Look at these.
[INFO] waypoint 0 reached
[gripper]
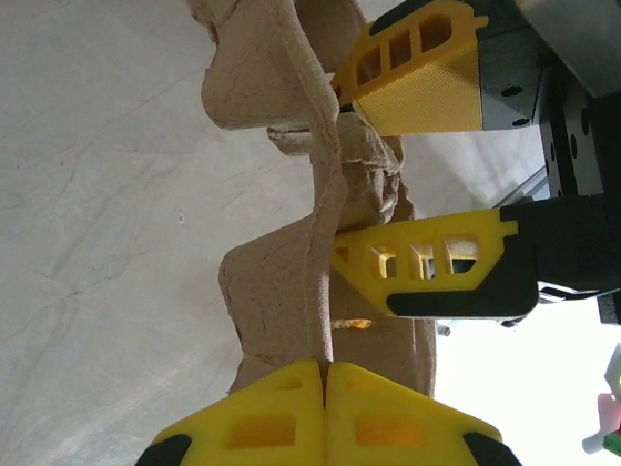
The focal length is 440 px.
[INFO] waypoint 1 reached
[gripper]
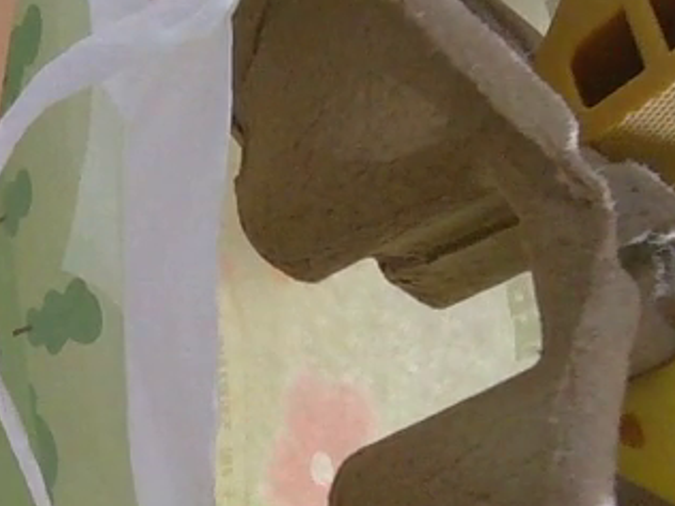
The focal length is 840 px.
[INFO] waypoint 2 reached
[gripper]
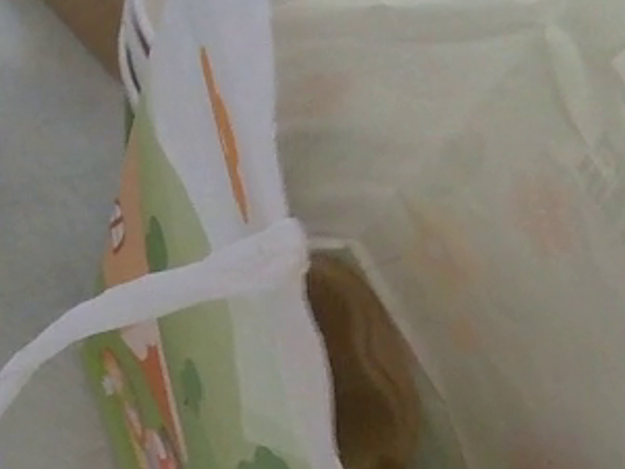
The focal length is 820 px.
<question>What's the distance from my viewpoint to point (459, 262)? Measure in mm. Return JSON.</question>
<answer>{"estimate_mm": 294}</answer>
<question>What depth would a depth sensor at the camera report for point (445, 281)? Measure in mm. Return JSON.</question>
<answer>{"estimate_mm": 304}</answer>
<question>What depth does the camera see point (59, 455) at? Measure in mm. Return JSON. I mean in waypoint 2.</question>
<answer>{"estimate_mm": 321}</answer>
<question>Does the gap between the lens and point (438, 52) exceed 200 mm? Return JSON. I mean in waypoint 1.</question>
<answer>{"estimate": false}</answer>
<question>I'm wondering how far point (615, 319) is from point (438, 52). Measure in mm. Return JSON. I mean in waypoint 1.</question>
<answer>{"estimate_mm": 33}</answer>
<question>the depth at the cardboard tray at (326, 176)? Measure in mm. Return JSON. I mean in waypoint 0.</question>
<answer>{"estimate_mm": 105}</answer>
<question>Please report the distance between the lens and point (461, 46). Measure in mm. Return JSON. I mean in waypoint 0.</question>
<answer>{"estimate_mm": 118}</answer>
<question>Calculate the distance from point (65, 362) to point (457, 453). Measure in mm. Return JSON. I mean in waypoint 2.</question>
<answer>{"estimate_mm": 164}</answer>
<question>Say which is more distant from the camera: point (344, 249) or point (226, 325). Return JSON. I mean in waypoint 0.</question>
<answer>{"estimate": "point (226, 325)"}</answer>
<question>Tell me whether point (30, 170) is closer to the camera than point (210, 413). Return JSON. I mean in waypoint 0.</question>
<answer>{"estimate": false}</answer>
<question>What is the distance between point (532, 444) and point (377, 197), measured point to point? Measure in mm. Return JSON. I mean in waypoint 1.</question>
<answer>{"estimate_mm": 43}</answer>
